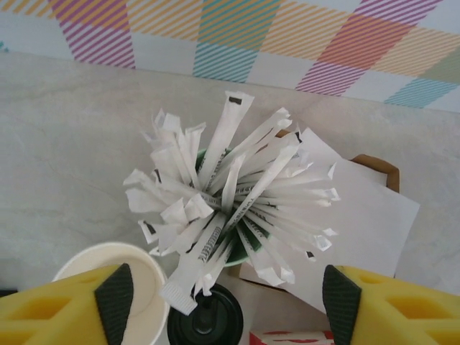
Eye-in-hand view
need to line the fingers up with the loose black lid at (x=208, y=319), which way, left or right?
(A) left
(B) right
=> A
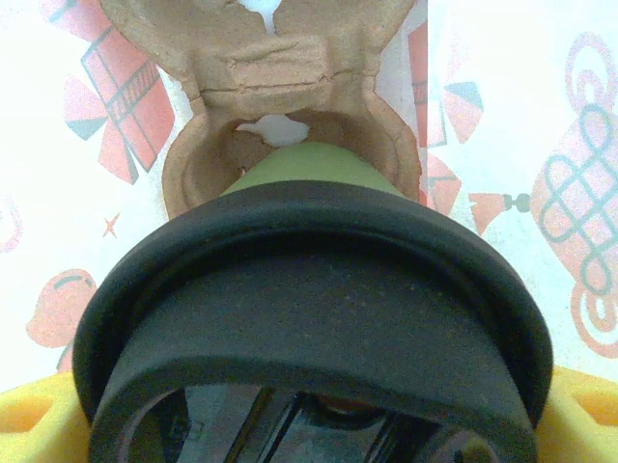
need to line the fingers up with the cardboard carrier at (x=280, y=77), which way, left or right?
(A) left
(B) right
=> A
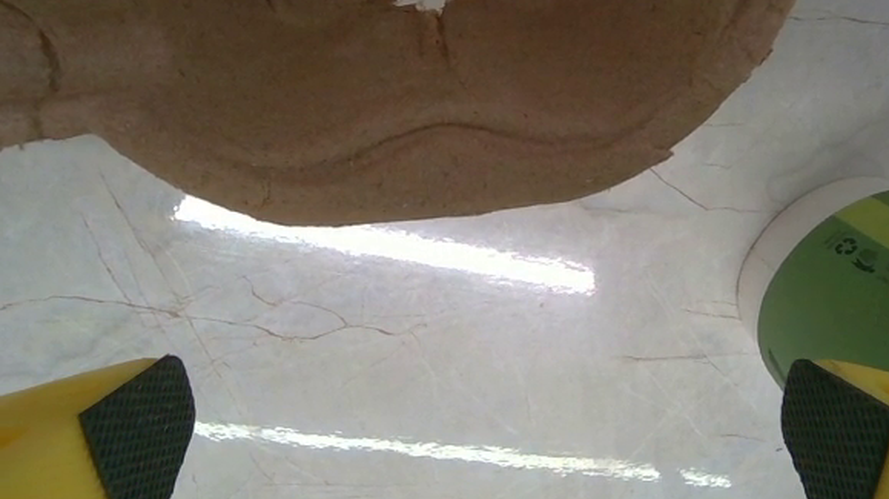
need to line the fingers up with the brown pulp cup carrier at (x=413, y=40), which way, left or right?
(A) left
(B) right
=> A
